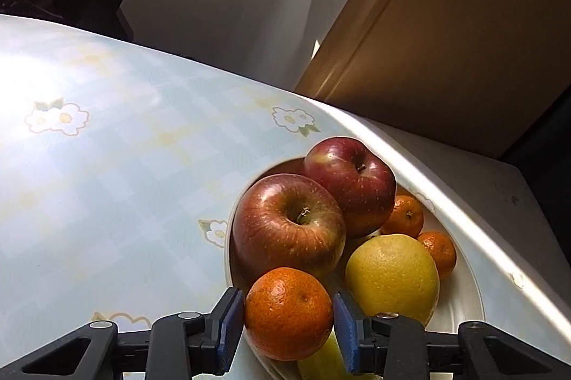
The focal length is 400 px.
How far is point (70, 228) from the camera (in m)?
0.20
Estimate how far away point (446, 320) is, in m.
0.28
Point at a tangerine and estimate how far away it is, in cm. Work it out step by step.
Position in the image: (289, 308)
Edges: (288, 267), (288, 360)
Span in the image = 360 − 267 = 93 px
Actual span ≈ 3.4 cm
Distance = focal length × actual span / span in the image = 400 × 3.4 / 93 = 14.6 cm
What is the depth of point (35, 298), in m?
0.17
